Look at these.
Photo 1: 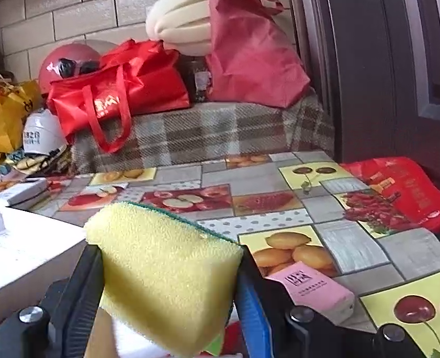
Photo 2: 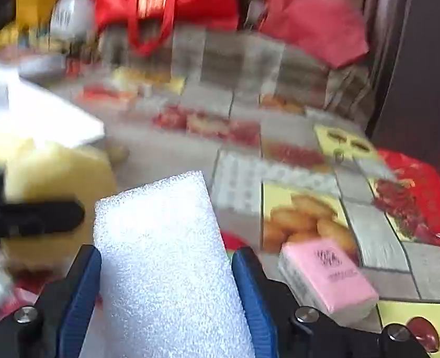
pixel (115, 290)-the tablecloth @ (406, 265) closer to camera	pixel (115, 290)
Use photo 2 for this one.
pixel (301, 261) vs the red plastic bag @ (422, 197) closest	pixel (301, 261)
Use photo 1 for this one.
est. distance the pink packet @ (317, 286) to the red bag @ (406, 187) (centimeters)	55.7
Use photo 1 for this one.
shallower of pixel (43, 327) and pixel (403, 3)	pixel (43, 327)
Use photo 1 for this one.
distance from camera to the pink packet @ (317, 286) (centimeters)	24.7
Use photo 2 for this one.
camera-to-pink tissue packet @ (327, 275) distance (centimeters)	21.1
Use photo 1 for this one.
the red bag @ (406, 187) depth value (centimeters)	66.8
